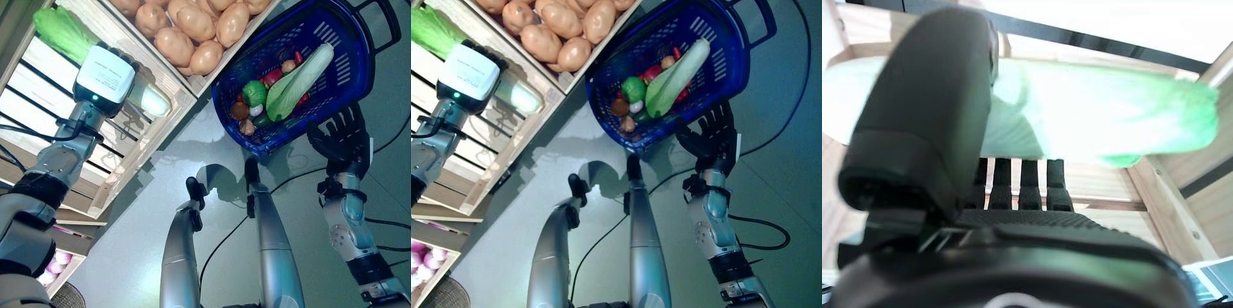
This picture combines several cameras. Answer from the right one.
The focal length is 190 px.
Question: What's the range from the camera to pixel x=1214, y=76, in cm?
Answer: Around 17.2 cm.

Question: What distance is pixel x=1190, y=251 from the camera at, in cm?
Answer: About 18.0 cm.

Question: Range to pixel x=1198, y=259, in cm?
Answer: Its depth is about 17.4 cm.

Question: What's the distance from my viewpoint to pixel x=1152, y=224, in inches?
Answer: The camera is 8.7 in from pixel x=1152, y=224.

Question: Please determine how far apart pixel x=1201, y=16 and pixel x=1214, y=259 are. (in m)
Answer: About 0.205 m.

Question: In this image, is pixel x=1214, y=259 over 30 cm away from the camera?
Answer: no

